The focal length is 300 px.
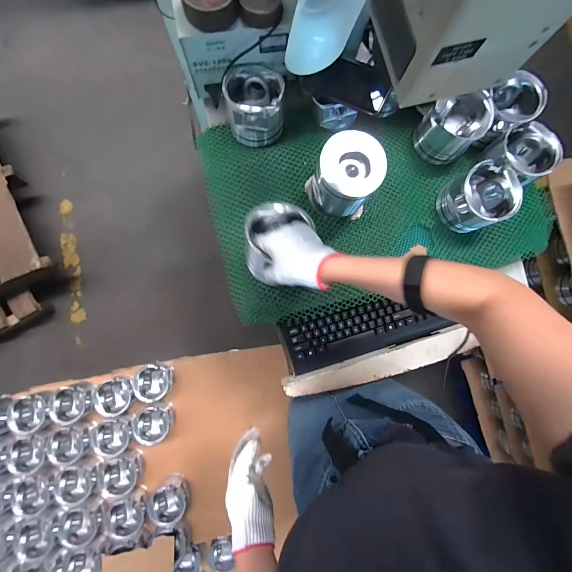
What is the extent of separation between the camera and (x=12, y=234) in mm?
1102

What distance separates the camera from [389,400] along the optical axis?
0.63 meters

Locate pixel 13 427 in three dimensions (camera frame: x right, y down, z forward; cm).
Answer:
(-85.8, 44.5, 94.0)

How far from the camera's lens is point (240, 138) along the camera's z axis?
609 millimetres

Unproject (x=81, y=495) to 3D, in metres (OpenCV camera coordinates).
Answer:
(-0.648, 0.665, 0.947)

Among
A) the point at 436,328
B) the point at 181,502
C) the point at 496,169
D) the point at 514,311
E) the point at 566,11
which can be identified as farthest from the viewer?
the point at 181,502

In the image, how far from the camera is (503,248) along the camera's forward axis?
0.65 meters

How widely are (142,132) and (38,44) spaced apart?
626 mm

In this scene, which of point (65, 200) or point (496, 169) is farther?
point (65, 200)

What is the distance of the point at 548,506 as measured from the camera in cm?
16.8

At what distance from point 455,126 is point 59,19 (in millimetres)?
2040

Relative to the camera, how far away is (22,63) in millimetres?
1557

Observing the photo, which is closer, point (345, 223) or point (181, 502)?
point (345, 223)

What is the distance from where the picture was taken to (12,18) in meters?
1.50

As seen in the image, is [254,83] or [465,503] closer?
[465,503]

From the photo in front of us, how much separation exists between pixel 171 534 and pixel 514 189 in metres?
1.28

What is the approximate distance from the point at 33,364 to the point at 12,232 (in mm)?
634

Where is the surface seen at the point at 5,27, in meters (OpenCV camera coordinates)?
(-1.422, -1.310, 1.515)

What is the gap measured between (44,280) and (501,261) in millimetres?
1597

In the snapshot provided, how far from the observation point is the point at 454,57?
0.682 feet

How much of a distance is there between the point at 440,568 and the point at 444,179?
2.191ft

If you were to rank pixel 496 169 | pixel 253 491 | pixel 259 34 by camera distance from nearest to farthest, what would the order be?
pixel 253 491, pixel 259 34, pixel 496 169

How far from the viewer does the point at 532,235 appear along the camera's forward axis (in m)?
0.66
